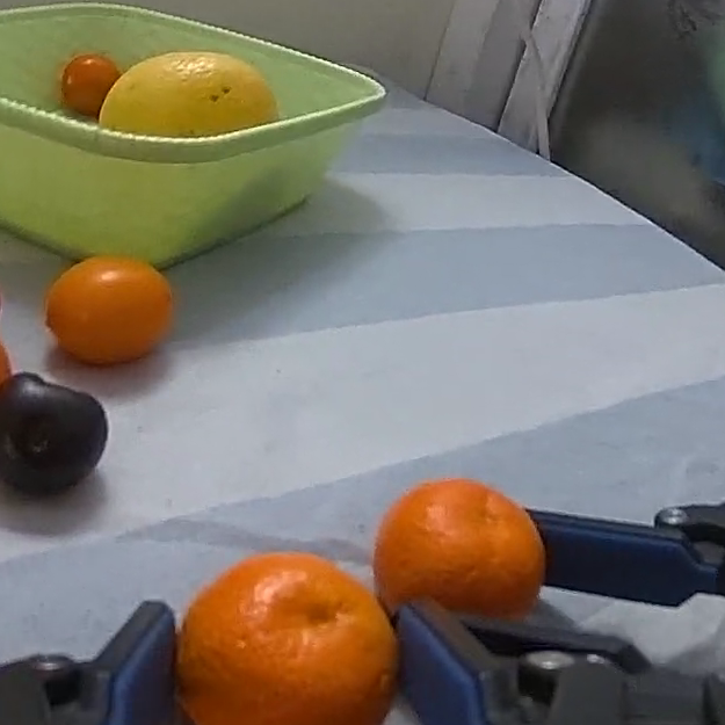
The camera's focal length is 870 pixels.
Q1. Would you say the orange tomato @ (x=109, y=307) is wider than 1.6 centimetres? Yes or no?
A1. yes

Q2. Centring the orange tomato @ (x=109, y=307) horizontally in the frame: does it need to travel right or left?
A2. right

